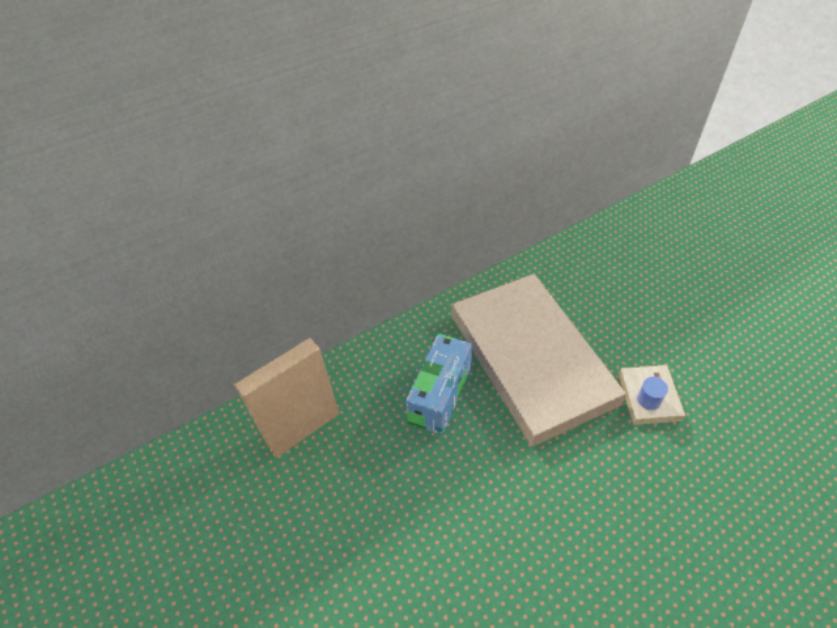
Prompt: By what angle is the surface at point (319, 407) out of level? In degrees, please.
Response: about 90 deg

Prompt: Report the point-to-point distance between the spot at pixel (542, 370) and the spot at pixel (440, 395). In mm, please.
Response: about 118 millimetres

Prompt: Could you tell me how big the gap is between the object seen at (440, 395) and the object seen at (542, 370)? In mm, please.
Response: about 13 millimetres

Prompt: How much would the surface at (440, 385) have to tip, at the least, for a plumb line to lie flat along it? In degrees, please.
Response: about 90 deg

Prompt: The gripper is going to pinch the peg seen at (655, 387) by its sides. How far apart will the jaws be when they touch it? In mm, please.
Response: about 26 millimetres

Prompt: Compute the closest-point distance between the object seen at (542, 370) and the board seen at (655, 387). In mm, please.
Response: about 7 millimetres

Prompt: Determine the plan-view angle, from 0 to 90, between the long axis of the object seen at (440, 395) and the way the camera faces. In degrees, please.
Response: about 26 deg

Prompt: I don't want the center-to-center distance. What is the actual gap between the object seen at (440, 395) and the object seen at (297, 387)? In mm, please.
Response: about 74 millimetres

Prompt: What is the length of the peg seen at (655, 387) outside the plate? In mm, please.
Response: about 25 millimetres

